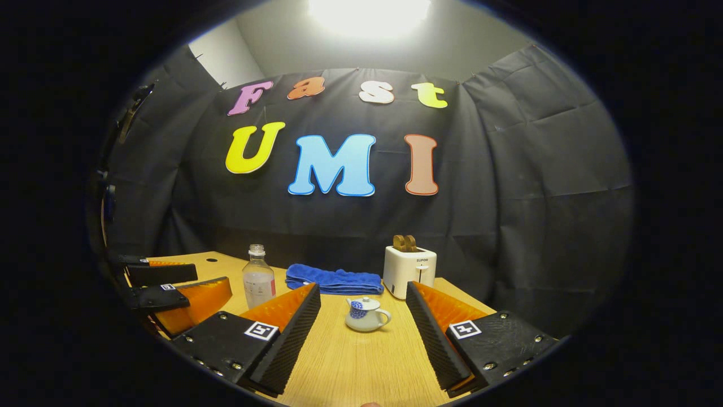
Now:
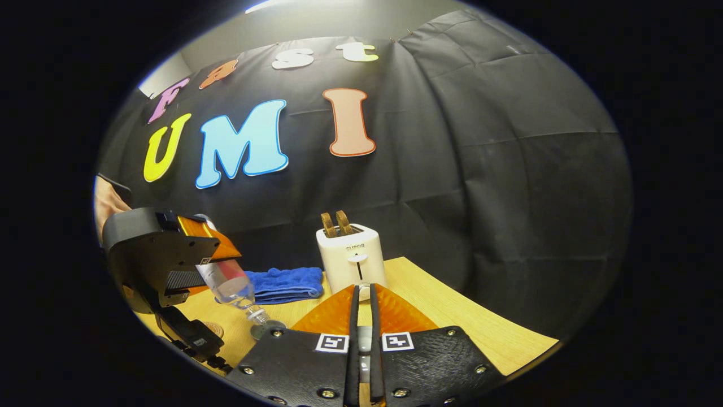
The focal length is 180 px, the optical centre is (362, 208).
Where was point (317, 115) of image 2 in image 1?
[398, 156]
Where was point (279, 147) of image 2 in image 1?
[368, 178]
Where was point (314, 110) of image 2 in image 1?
[397, 151]
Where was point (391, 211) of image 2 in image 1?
[441, 242]
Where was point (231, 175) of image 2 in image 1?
[325, 190]
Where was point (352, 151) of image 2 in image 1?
[421, 191]
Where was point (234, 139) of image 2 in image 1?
[330, 161]
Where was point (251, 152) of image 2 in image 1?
[344, 176]
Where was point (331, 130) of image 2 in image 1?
[408, 171]
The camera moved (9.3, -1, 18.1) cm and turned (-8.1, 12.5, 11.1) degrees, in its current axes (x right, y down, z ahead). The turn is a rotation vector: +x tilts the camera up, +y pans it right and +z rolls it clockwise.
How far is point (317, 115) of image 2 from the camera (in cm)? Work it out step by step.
In image 1: (398, 156)
Lens distortion: too large to triangulate
Estimated depth ~ 53.2 cm
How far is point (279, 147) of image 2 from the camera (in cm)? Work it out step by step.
In image 1: (368, 178)
Lens distortion: too large to triangulate
Estimated depth ~ 49.5 cm
